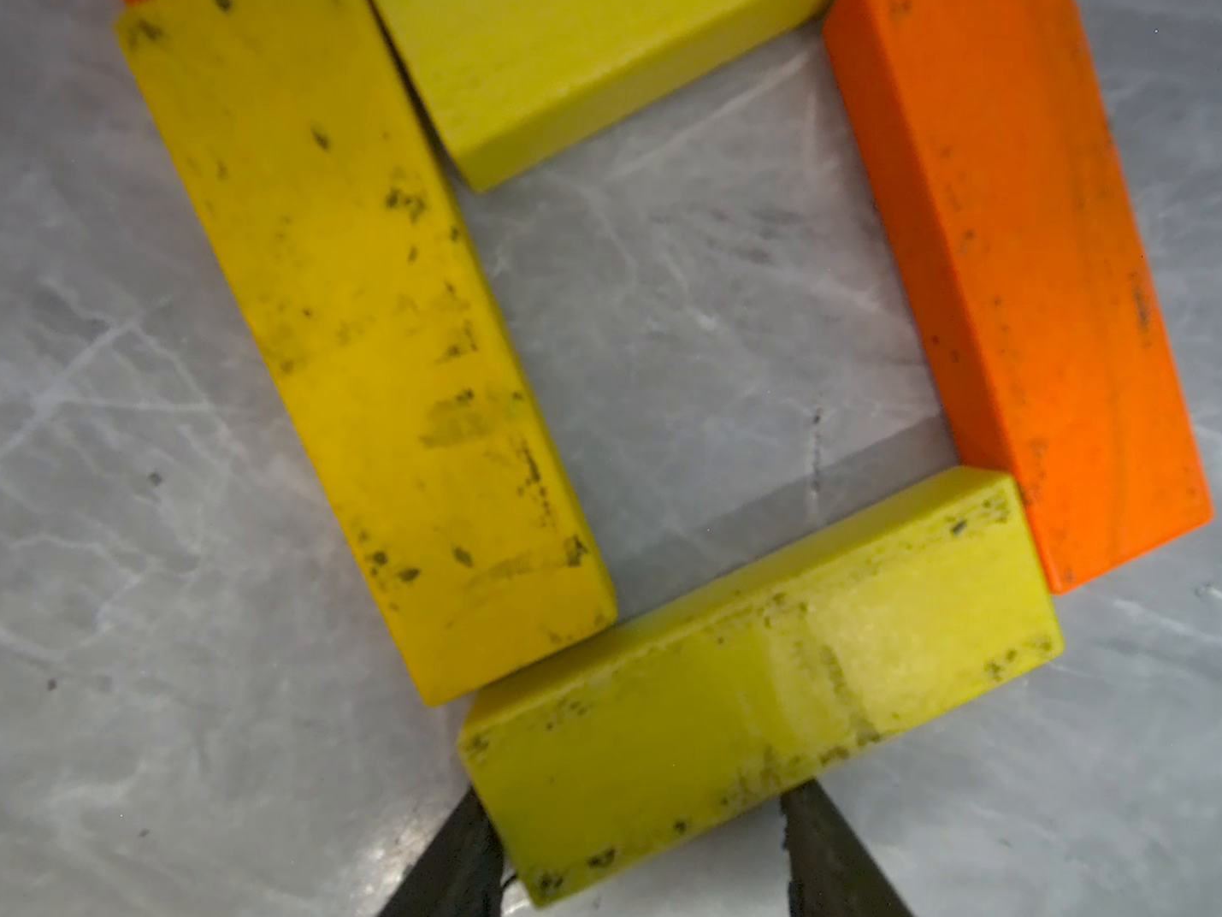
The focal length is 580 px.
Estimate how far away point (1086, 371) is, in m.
0.09
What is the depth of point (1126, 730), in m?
0.11
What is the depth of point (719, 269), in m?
0.09
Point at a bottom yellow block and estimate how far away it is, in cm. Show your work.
Pixel: (761, 673)
Endpoints: (487, 811), (1036, 551)
Apparent span = √((1036 − 487)² + (811 − 551)²) = 607 px
Actual span ≈ 8.8 cm
Distance from the camera = focal length × actual span ÷ apparent span = 580 × 8.8 ÷ 607 = 8.4 cm
